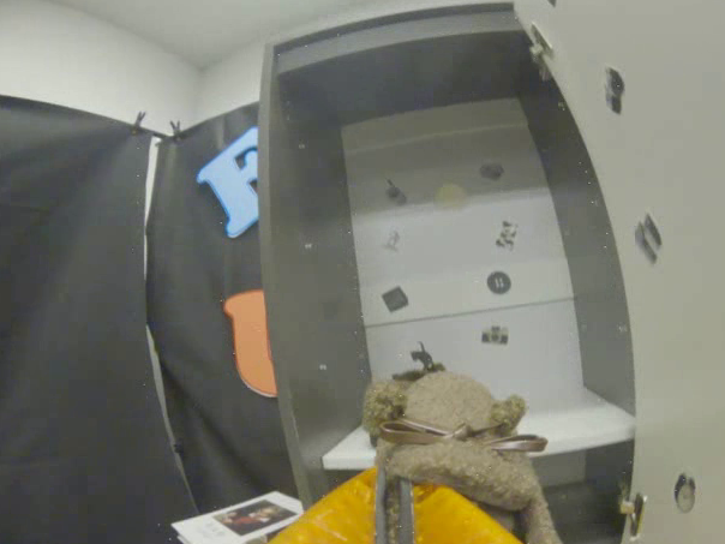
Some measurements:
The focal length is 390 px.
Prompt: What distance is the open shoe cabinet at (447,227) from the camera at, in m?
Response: About 0.640 m.

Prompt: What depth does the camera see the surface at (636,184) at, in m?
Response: About 0.264 m.

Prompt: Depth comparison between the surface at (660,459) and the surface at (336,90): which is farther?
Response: The surface at (336,90).

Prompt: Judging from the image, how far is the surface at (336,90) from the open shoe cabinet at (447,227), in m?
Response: About 0.332 m.

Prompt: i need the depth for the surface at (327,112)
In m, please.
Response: About 0.665 m.

